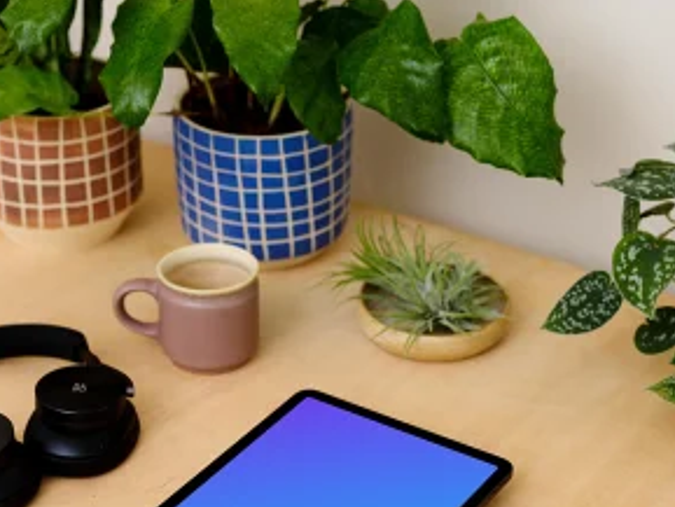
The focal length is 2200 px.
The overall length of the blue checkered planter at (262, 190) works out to 0.14 metres.
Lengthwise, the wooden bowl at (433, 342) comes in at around 0.11 metres.
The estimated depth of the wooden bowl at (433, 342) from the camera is 1.70 metres.
